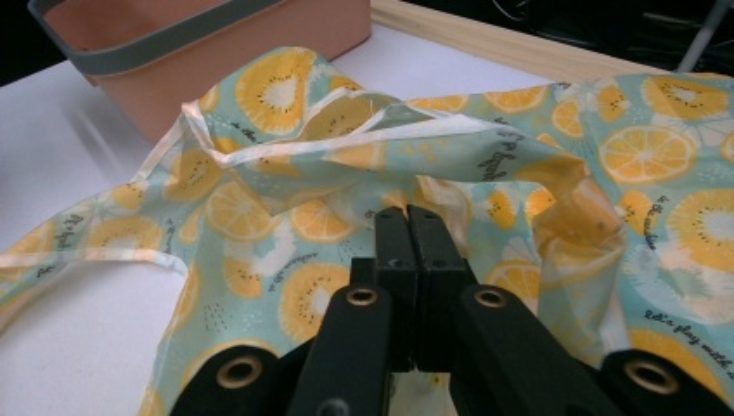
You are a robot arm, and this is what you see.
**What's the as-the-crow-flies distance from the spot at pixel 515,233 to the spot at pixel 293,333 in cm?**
approximately 13.2 cm

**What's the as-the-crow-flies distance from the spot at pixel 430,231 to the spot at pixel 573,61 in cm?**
approximately 32.4 cm

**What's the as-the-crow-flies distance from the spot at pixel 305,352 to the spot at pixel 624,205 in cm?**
approximately 22.5 cm

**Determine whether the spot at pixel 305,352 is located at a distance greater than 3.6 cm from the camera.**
yes

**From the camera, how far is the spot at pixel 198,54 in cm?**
approximately 27.8 cm

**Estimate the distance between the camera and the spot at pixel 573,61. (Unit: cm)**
approximately 33.2 cm

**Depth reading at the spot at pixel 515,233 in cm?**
approximately 21.1 cm

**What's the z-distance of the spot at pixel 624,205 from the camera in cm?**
approximately 22.0 cm

